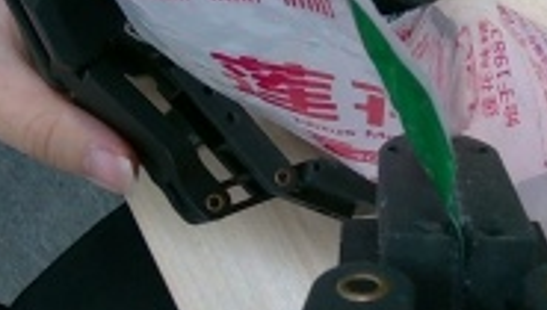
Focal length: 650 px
Estimate how far from the lens the surface at (424, 175) is. [centimetres] Return JSON.
Answer:
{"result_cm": 9.3}
depth from camera for the surface at (507, 258)
[centimetres] Return JSON.
Answer:
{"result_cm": 7.5}
Looking at this photo, what's the depth of the surface at (308, 184)? [centimetres] Return JSON.
Answer:
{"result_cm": 19.1}
How far does the camera sit from the surface at (442, 169)? [centimetres] Return JSON.
Answer:
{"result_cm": 8.9}
Quick one: the surface at (217, 296) nearer the lens than the surface at (477, 296)? Return JSON.
Answer:
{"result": false}
Let me know the depth of the surface at (462, 243). [centimetres] Return JSON.
Answer:
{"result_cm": 7.8}
How long would a straight line from the surface at (442, 169) to the surface at (424, 175) be? [centimetres] Return JSON.
Answer:
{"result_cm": 0.4}
What's the straight distance from the surface at (308, 184) over to the surface at (507, 258)? [centimetres] Return JSON.
Answer:
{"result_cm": 11.7}
